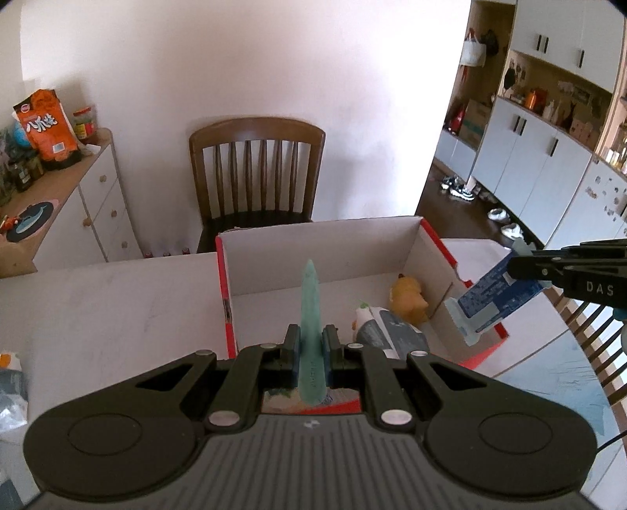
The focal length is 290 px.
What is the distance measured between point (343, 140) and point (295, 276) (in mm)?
811

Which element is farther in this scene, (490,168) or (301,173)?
(490,168)

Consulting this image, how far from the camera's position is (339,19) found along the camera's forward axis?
2.306 feet

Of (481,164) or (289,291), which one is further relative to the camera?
(481,164)

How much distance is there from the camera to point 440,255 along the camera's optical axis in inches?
14.15

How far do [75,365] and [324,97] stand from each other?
1.010 meters

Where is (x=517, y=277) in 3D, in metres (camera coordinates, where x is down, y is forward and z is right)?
(0.012, 0.187, 0.160)

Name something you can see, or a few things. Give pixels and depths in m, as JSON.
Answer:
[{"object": "yellow plush toy", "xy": [407, 297], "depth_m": 0.368}, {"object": "open-topped red cardboard box", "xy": [431, 268], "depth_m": 0.383}]

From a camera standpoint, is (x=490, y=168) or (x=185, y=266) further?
(x=490, y=168)

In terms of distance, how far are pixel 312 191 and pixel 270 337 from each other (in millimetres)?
787

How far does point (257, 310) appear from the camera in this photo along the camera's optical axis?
0.382 meters

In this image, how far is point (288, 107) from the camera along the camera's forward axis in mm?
903

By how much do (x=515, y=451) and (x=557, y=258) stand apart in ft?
0.610

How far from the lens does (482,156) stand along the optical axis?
213.7 centimetres

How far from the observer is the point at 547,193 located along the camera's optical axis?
61.90 inches

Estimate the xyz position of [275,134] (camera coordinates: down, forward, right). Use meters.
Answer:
(-0.427, 0.922, -0.119)

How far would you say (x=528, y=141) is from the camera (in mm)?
1628

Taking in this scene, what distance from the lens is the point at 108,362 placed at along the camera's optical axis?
0.963 feet
